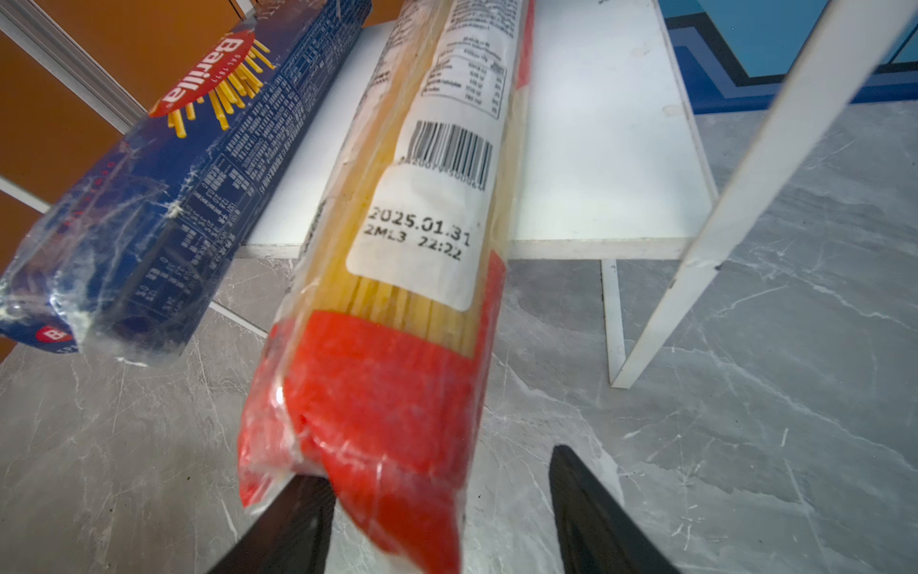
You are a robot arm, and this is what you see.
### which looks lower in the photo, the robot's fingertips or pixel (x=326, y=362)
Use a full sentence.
In the photo, the robot's fingertips appear lower than pixel (x=326, y=362).

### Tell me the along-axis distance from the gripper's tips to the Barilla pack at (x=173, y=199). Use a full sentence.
The approach depth from the fingertips to the Barilla pack at (x=173, y=199) is about 67 mm.

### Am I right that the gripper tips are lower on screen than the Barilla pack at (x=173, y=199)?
Yes.

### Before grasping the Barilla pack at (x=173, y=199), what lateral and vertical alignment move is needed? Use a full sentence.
Depth aside, aligning with the Barilla pack at (x=173, y=199) needs a move of 107 mm left and 56 mm up.

